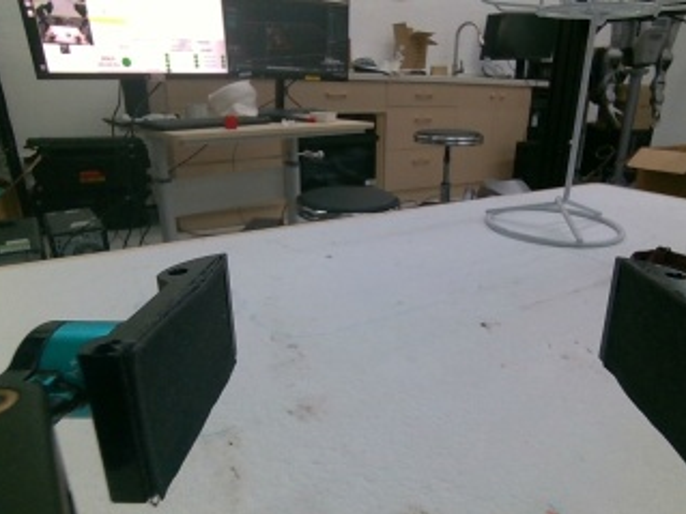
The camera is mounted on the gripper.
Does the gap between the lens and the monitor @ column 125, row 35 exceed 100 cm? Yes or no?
yes
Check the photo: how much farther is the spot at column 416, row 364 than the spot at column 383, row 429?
About 5.0 cm.
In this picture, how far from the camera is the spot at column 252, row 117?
Estimated at 172.3 cm.
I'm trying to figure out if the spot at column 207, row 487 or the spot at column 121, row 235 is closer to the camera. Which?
The spot at column 207, row 487, it seems.
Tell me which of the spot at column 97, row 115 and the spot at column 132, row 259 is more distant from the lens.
The spot at column 97, row 115, it's more distant.
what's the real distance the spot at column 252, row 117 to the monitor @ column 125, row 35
Around 45.6 cm.
